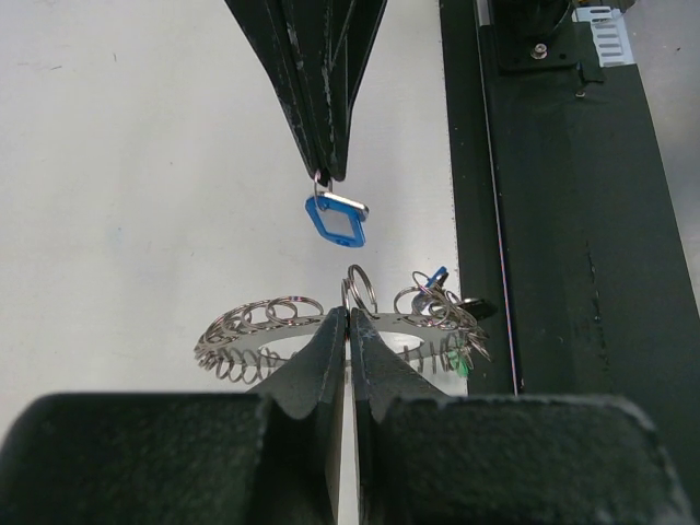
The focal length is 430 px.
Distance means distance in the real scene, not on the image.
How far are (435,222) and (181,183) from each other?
23.4 centimetres

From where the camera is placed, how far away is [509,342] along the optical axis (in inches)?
12.63

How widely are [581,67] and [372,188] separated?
0.217 metres

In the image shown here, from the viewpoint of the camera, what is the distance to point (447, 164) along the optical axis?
1.215 feet

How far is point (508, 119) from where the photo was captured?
37.5 cm

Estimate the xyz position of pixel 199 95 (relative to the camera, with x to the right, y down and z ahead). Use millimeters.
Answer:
(-152, -173, 425)

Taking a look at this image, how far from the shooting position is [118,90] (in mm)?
440

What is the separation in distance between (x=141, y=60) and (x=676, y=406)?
56.6 centimetres

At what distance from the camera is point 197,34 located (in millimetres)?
451

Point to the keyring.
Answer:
[257, 334]

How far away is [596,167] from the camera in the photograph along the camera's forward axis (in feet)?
1.145

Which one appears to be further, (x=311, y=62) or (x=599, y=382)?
(x=599, y=382)

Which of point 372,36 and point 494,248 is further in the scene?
point 494,248

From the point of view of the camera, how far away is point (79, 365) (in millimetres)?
349

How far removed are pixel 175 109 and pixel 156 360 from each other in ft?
0.804

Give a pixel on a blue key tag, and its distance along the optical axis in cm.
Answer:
[336,219], 17.5 cm

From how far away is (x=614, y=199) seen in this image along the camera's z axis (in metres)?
0.339

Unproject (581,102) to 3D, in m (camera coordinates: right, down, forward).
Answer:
(0.199, -0.145, 0.369)

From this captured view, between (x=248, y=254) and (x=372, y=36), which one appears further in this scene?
(x=248, y=254)
